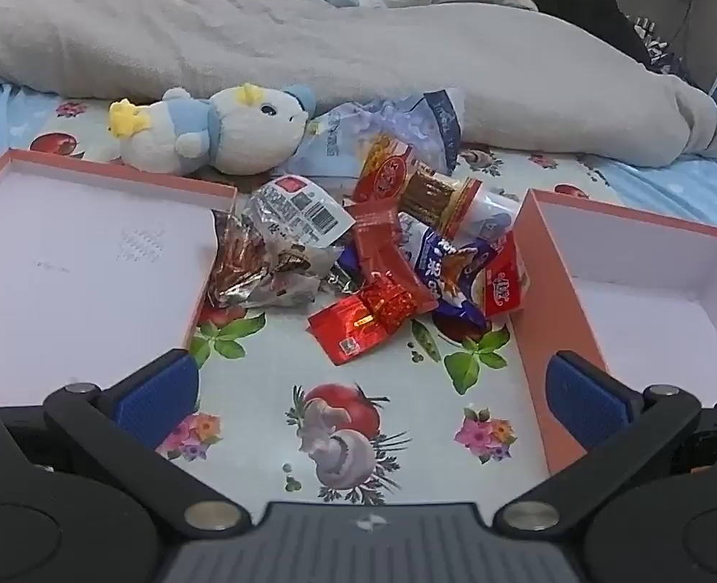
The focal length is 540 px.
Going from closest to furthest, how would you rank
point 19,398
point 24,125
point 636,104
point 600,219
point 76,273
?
1. point 19,398
2. point 76,273
3. point 600,219
4. point 24,125
5. point 636,104

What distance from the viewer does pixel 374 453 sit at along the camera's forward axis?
1.427ft

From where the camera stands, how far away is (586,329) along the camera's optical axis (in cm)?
41.9

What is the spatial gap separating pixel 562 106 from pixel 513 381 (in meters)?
0.57

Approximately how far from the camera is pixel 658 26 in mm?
1945

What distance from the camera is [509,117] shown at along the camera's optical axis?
0.82m

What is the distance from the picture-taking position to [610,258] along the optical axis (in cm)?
63.3

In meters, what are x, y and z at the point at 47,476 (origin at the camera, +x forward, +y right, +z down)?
(0.064, -0.043, 0.027)

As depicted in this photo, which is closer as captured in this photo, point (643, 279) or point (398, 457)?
point (398, 457)

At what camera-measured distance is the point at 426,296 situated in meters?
0.53

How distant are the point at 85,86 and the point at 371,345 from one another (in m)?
0.58

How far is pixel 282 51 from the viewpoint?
2.584ft

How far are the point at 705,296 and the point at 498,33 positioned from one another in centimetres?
65.1

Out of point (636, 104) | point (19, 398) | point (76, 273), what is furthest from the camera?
point (636, 104)

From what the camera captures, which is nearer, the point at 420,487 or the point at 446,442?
the point at 420,487

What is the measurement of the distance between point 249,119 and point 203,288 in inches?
9.08

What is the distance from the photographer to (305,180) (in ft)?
1.96

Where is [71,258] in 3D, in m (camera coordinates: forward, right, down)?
(0.504, -0.298, -0.027)

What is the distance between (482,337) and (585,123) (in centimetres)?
52.9

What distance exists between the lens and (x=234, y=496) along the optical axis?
1.246 feet

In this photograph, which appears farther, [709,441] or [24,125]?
[24,125]

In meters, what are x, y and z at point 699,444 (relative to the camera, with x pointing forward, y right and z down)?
(0.081, 0.061, 0.030)

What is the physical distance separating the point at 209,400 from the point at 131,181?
302 mm
